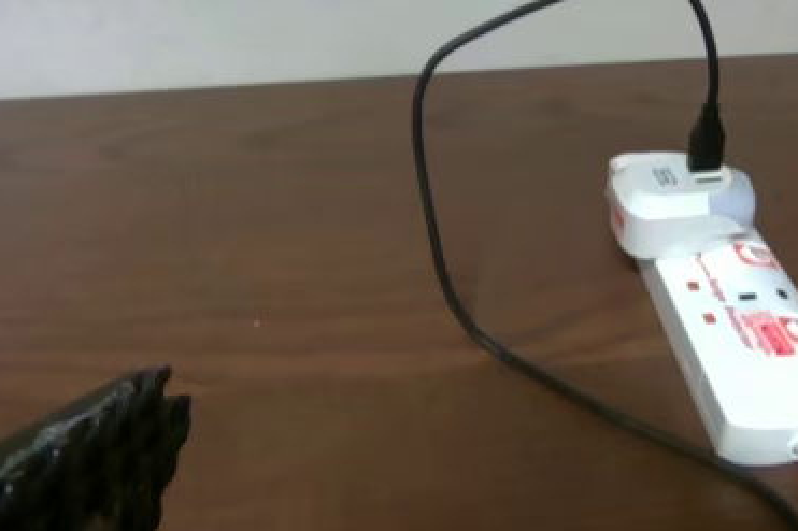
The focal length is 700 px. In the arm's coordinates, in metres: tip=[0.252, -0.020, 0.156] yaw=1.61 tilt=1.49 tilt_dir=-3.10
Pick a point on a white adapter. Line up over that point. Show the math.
White adapter: pixel (680, 198)
Spot straight below the gripper: below the image
Gap right in the image ≈ 0.079 m
Gap up in the image ≈ 0.225 m
Image right, in the arm's axes = (cos(yaw), sin(yaw)) = (cos(1.61), sin(1.61)) = (-0.039, 0.999)
Image up, in the arm's axes = (-sin(yaw), cos(yaw)) = (-0.999, -0.039)
Move = gap right · image right + gap up · image up = 0.079 · (-0.039, 0.999) + 0.225 · (-0.999, -0.039) = (-0.228, 0.070) m
Target = tip + move = (0.252, -0.020) + (-0.228, 0.070) = (0.024, 0.050) m
Distance to move = √((-0.228)² + 0.070²) = 0.239 m
Lined up before the move (within 0.02 m)? 0.239 ≥ 0.02, so no
